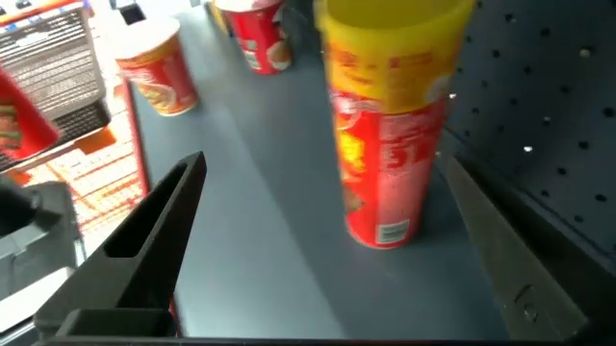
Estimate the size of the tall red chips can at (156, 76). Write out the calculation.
True span ~ 12.4 cm
Edge pixels: (142, 21), (166, 115)
Span in the image = sqrt((166 - 142)**2 + (115 - 21)**2) = 97 px
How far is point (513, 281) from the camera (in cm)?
8.3
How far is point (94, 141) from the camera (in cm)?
68.7
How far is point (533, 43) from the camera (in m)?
0.21
